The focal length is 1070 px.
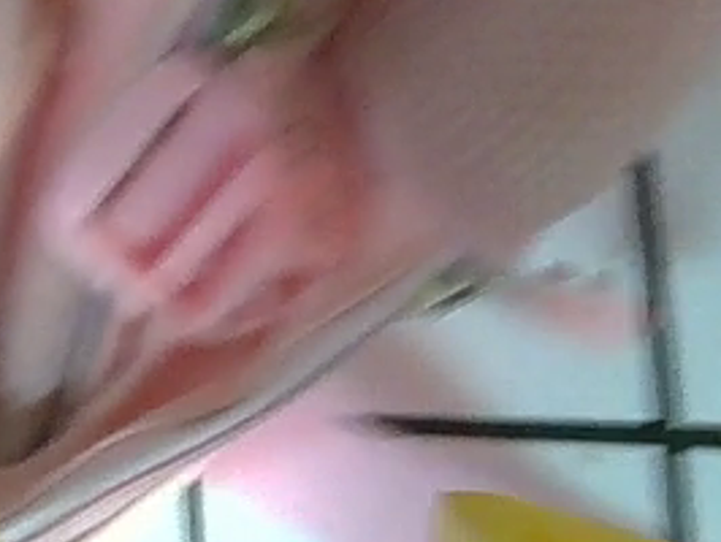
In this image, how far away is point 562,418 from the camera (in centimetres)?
19.4

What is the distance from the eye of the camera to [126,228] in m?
0.151

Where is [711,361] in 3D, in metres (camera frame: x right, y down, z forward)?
(0.054, 0.014, 0.181)

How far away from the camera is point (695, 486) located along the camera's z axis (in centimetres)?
18.4

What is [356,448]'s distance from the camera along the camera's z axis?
21.3cm

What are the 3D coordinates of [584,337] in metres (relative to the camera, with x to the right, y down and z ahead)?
(0.037, 0.011, 0.191)

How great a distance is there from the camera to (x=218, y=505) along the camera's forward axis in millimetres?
230

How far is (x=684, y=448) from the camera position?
0.604ft

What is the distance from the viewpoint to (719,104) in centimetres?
17.9

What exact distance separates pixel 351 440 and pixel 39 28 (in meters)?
0.099

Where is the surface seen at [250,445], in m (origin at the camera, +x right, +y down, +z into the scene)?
(-0.023, 0.036, 0.225)

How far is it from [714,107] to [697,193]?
0.014 metres

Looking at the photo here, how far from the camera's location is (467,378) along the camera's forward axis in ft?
0.661

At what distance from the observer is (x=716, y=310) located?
181 millimetres
